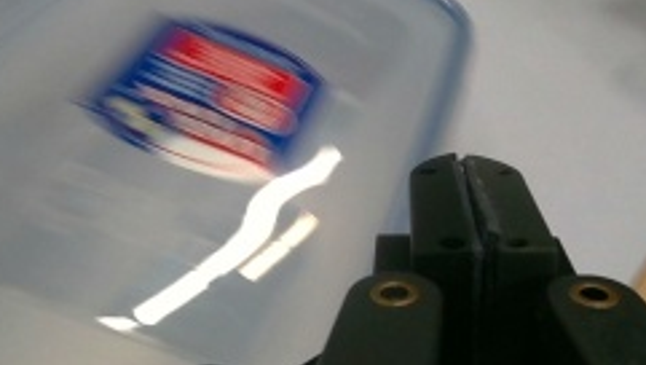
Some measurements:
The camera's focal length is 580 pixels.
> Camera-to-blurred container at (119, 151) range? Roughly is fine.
roughly 233 millimeters
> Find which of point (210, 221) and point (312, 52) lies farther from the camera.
point (312, 52)
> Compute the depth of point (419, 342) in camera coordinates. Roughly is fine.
roughly 67 millimeters
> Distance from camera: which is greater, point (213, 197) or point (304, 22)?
point (304, 22)
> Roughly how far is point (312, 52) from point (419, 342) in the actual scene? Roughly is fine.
roughly 231 millimeters
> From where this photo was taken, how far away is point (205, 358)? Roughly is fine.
roughly 189 millimeters
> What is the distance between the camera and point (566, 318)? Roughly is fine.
roughly 69 millimeters
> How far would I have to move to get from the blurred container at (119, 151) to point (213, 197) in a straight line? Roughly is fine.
roughly 39 millimeters
